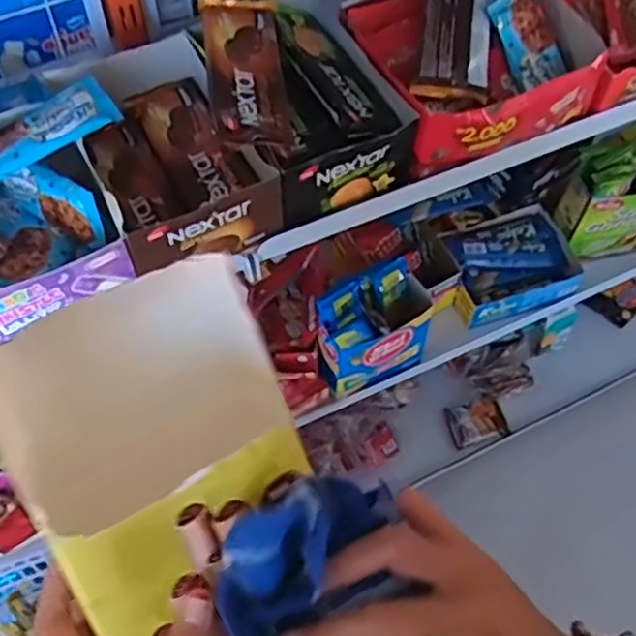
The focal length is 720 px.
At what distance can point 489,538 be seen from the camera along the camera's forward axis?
92.12 inches

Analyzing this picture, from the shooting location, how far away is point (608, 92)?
25.43 inches

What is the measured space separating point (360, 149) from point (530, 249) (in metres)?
0.528

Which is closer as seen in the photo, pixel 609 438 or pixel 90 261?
pixel 90 261

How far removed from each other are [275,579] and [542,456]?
6.652 ft

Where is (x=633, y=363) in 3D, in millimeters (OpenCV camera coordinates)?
(610, 88, 1395)

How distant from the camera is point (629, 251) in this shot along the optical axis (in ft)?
3.499

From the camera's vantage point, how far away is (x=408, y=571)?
0.314m

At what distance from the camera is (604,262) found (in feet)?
3.487

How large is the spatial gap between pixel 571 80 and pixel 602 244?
0.472 m

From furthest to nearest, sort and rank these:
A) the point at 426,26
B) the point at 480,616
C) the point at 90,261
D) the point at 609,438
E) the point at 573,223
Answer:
the point at 609,438 → the point at 573,223 → the point at 426,26 → the point at 90,261 → the point at 480,616

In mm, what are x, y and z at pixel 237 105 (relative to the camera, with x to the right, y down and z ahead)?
(-62, -164, 556)

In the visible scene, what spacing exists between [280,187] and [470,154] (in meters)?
0.173

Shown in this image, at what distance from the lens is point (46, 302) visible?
1.723ft

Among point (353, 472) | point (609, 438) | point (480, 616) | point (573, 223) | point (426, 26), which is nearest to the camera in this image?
point (480, 616)

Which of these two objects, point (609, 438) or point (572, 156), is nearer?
point (572, 156)

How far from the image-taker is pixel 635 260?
108.2 centimetres

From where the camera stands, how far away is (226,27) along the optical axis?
0.607 meters

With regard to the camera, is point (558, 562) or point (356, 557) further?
point (558, 562)

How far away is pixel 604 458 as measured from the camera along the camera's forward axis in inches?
82.38

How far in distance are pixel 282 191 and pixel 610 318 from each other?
1.048 metres

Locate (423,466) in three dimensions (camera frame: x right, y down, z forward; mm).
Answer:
(189, 266, 1293)

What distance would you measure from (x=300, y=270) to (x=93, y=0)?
0.420m
